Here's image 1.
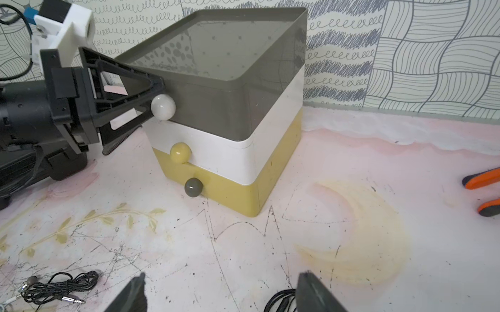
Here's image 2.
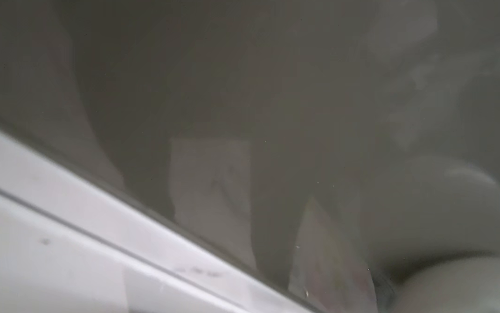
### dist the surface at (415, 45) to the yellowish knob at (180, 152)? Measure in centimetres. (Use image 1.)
44.1 cm

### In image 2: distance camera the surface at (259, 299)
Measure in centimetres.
6.5 cm

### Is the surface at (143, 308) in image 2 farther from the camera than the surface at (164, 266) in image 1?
No

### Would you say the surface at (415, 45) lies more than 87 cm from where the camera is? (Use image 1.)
No

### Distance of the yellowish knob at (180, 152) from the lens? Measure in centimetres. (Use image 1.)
31.9 cm

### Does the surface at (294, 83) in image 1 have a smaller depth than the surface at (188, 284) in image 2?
No

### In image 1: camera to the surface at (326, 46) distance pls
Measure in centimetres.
49.6 cm

